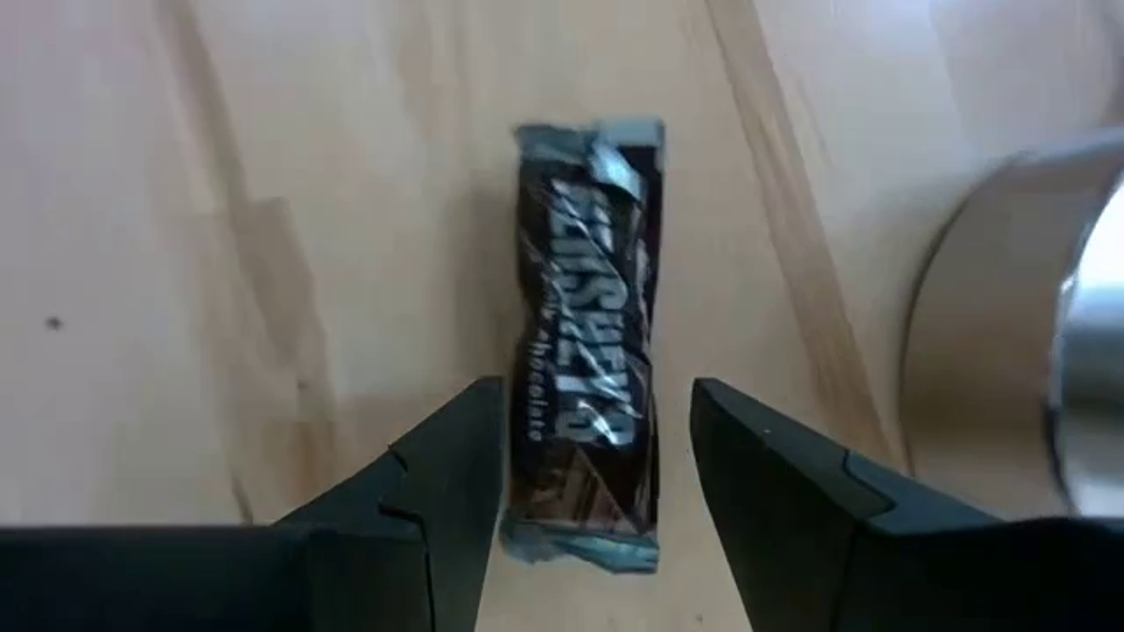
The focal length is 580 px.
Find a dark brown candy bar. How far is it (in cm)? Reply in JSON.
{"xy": [589, 264], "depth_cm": 10.4}
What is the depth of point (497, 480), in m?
0.10
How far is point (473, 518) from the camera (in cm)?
8.1
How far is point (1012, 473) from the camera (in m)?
0.10
